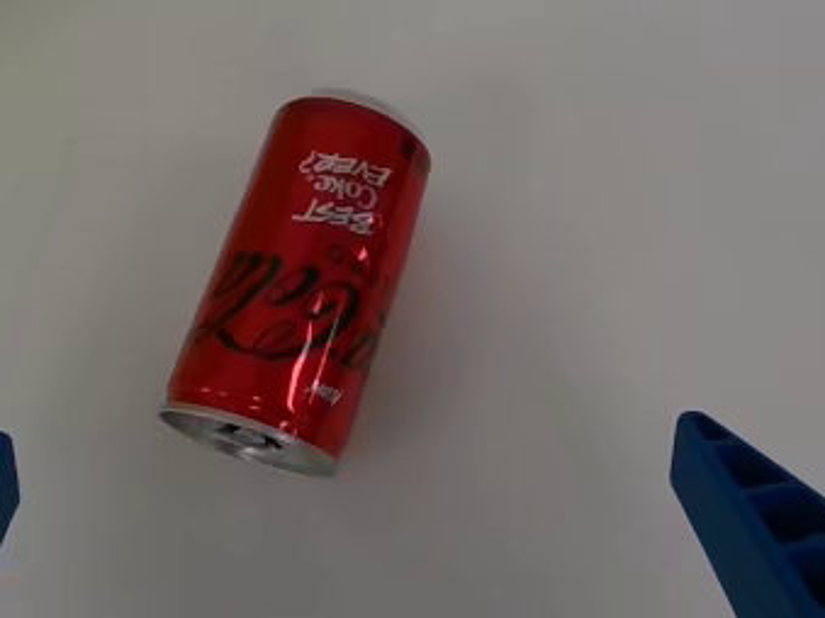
camera-to-can distance (mm) = 250
the can width (real) (mm) = 50
the can size along longest axis (mm) = 112
